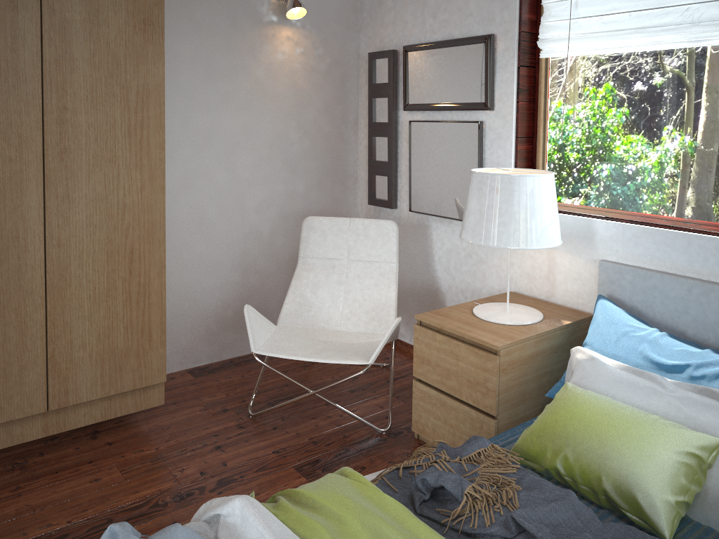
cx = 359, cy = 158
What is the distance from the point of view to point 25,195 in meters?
2.14

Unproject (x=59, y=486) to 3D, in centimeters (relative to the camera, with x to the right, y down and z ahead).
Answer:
(-105, 115, 215)

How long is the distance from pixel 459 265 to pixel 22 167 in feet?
6.66

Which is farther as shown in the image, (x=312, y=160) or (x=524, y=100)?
(x=312, y=160)

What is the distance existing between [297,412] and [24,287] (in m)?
1.26

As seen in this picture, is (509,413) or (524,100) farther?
(524,100)

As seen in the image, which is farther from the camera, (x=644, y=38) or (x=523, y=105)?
(x=523, y=105)

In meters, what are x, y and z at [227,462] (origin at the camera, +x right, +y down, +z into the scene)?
(-0.50, 1.15, 2.32)

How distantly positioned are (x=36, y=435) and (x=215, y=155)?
148cm

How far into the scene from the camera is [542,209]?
2315mm

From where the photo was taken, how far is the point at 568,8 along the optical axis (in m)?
2.72

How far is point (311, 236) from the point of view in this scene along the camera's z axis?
3.14 meters

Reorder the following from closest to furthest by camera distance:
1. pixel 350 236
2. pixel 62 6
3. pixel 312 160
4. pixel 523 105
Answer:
pixel 62 6 < pixel 523 105 < pixel 350 236 < pixel 312 160

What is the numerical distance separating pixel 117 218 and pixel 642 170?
2095mm

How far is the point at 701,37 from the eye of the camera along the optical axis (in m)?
2.27

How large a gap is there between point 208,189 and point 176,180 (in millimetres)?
178

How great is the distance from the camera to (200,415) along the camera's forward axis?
2680 mm

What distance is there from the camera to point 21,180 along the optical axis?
213 cm

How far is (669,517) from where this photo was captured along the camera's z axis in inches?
57.3

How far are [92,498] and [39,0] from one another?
1.72m

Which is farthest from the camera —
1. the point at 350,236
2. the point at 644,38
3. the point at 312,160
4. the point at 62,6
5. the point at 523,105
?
the point at 312,160

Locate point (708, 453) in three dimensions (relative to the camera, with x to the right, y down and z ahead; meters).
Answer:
(0.89, 0.75, 1.56)

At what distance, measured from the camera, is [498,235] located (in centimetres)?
231
